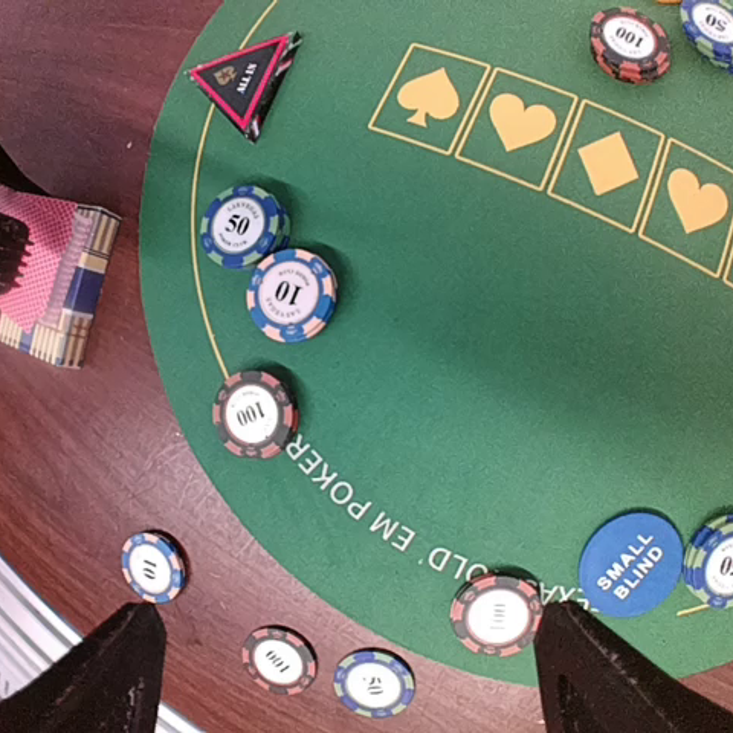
**Question:** If the photo were rotated 180 degrees, would the red triangular button near column 246, row 80 be to the left or right of the chip near column 724, row 561?
**Answer:** right

**Question:** From which side of the photo should a sideways-moving cover start so that the chip near column 724, row 561 stays visible longer than the red triangular button near column 246, row 80, left or right?
**Answer:** left

**Question:** Which is nearer to bumping into the top border of the picture: the red triangular button near column 246, row 80 or the blue button near column 632, row 564?
**Answer:** the red triangular button

**Question:** Is it true that the blue button near column 632, row 564 is anywhere but the left half of the image?
**Answer:** yes

